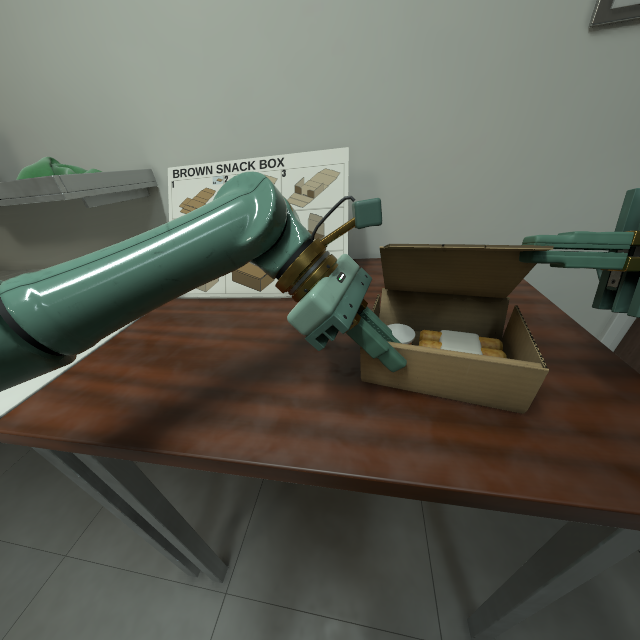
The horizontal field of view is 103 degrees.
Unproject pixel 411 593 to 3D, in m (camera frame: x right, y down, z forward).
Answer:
(0.257, 0.769, 0.712)

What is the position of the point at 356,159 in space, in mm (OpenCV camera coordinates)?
(87, -381, 602)

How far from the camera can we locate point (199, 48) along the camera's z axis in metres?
0.54

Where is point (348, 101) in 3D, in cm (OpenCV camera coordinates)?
(6.2, -47.2, 54.7)

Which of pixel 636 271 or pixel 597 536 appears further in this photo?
pixel 597 536

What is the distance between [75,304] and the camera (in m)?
0.18

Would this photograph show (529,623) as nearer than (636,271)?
No

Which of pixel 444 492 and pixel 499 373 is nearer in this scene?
pixel 444 492

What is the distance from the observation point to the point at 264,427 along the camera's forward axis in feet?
0.94

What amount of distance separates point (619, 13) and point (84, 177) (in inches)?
40.08

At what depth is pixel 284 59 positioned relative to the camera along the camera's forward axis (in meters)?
0.53

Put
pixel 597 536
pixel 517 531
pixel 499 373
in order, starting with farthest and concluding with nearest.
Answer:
1. pixel 517 531
2. pixel 597 536
3. pixel 499 373

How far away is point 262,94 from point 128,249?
576mm

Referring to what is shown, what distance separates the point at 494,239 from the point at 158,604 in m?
1.39

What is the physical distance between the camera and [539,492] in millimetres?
211

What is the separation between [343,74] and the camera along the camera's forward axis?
1.723 feet

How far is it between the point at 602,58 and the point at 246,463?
2.865 feet

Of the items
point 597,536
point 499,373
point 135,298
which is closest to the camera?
point 135,298

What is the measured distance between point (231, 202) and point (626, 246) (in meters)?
0.34

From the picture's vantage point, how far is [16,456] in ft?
3.92

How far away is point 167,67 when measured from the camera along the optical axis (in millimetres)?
566

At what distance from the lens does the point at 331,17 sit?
0.48 meters

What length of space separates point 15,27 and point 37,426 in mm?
897
